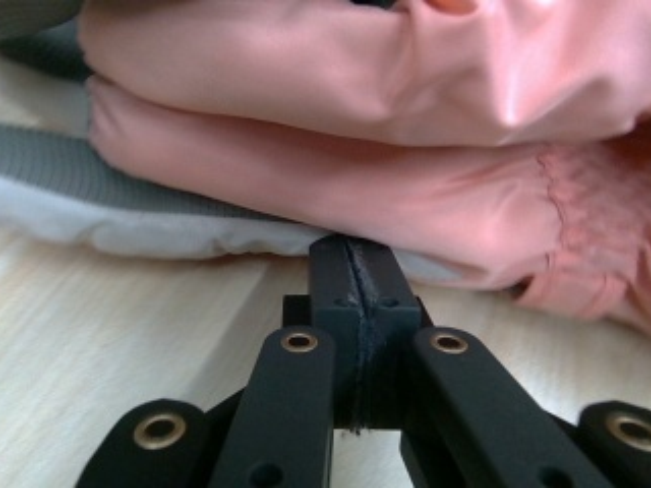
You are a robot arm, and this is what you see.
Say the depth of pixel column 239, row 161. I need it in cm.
8.4

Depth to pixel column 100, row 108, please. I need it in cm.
8.0

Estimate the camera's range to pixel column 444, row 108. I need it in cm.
7.2

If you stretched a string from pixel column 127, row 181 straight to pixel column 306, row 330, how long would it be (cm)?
5.0

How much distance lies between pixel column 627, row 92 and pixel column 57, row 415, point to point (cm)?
13.3

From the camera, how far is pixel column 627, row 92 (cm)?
7.7

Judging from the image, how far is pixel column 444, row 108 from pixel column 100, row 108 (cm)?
6.2

